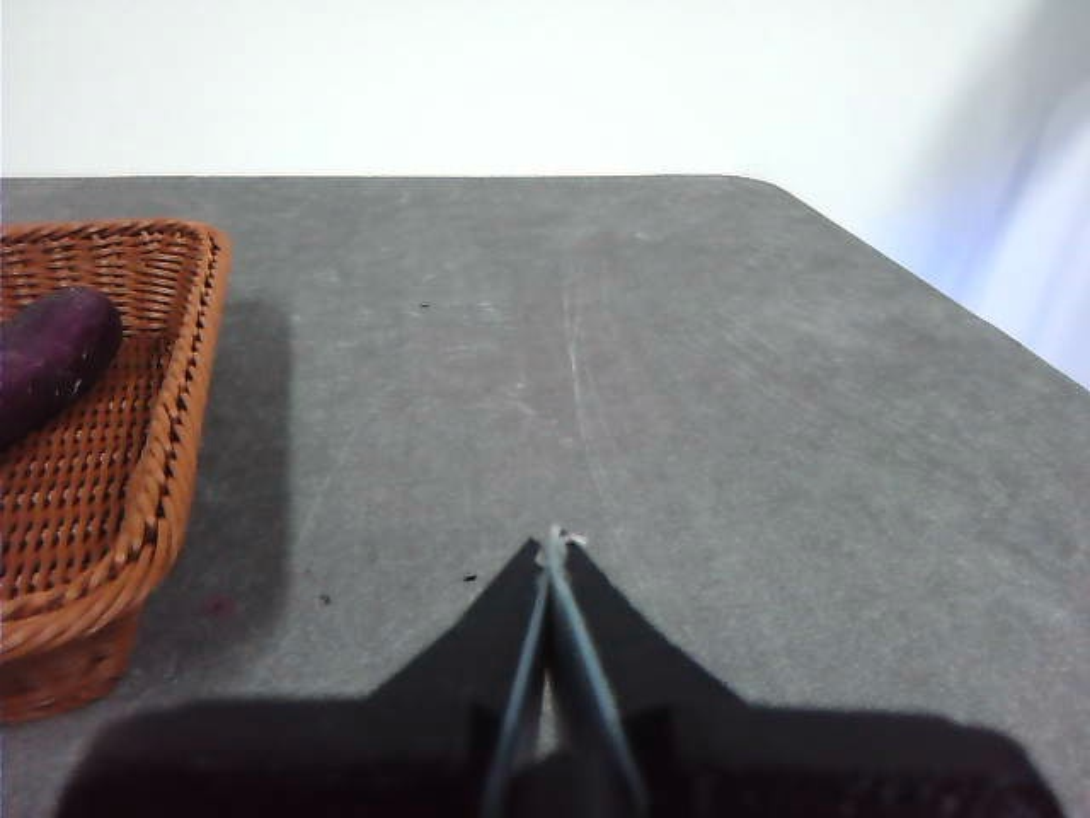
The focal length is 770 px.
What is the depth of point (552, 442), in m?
0.384
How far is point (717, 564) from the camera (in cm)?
31.8
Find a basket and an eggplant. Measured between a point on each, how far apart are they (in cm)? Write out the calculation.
Basket: pixel (96, 489), depth ≈ 31.0 cm
Eggplant: pixel (62, 339), depth ≈ 33.8 cm
Gap in the image plane ≈ 7.0 cm
Depth gap = 33.8 - 31.0 = 2.8 cm
Distance = √(gap in the image plane² + depth gap²) = √(7.0² + 2.8²) = 7.5 cm
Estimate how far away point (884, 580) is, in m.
0.316
